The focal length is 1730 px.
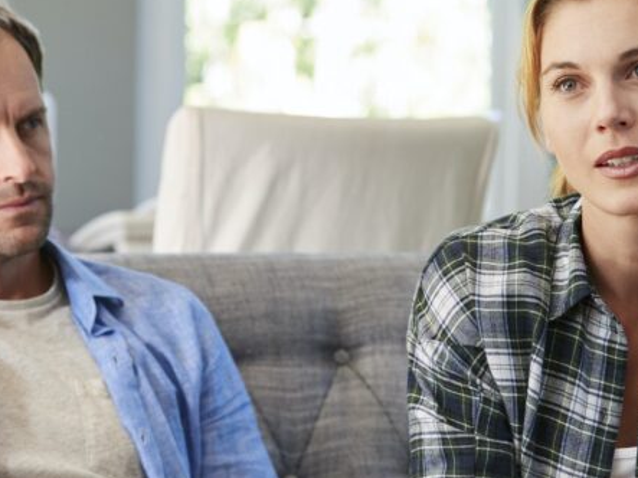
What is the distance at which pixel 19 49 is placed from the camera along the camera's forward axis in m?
1.99

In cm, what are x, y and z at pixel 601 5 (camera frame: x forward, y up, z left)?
(174, 23, -28)

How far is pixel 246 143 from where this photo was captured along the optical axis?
276cm

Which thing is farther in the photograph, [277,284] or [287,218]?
[287,218]

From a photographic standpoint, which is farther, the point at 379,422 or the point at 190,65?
the point at 190,65

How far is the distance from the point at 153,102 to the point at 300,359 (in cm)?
307

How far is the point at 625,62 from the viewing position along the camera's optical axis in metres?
1.73

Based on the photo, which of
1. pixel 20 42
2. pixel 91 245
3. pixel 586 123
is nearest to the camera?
pixel 586 123

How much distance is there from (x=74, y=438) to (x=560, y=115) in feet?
2.02

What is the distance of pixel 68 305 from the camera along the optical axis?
6.49 feet

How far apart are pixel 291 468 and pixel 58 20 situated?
3196 mm

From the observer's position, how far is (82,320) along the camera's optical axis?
1926mm

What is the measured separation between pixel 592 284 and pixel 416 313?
0.60ft

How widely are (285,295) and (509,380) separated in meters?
0.51

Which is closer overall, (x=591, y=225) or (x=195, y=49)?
(x=591, y=225)

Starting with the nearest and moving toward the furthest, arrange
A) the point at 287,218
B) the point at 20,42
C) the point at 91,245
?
the point at 20,42 → the point at 287,218 → the point at 91,245

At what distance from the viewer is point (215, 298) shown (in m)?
2.14

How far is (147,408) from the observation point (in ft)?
6.18

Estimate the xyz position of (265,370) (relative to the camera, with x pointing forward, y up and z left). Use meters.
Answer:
(2.14, -0.16, 0.07)

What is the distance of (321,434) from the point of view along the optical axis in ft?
6.98

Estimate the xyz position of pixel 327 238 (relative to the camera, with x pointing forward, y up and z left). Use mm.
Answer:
(2846, 1, -14)

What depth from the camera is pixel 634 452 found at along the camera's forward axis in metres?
1.69

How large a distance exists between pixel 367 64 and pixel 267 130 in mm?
2592
